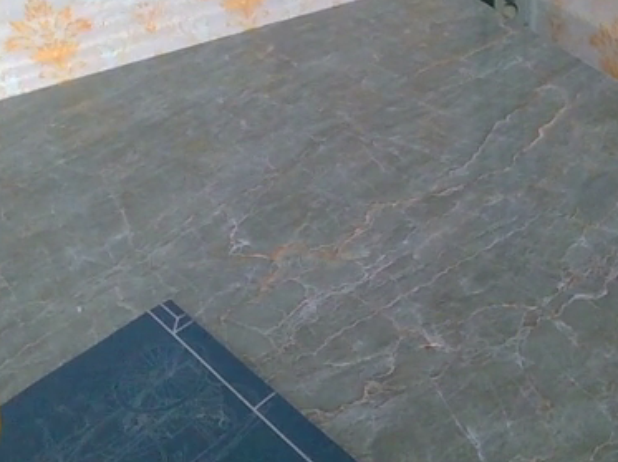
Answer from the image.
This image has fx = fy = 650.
the point at x=380, y=353 camera range	9.3 in.
the point at x=403, y=368 distance to camera	9.0 in.
sensor-to-point at x=593, y=182 distance	11.2 in.
farther item, the point at x=318, y=315 vs the point at x=169, y=433	The point at x=318, y=315.
farther from lens, the point at x=289, y=366 or the point at x=284, y=459	The point at x=289, y=366.
